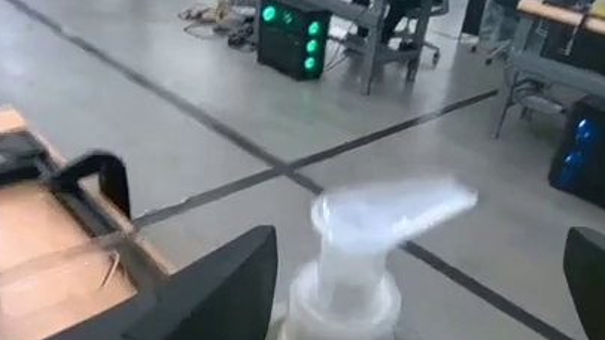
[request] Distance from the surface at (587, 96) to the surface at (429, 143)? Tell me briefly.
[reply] approx 0.89 m
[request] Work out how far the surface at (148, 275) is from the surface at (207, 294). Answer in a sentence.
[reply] It's about 0.37 m.
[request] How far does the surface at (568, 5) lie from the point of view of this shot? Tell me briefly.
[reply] 2.52 m or so.
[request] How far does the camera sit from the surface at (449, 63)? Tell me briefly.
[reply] Approximately 4.33 m.
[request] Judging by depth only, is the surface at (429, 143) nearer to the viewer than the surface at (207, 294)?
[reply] No
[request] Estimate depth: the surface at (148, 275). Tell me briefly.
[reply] 0.42 m.
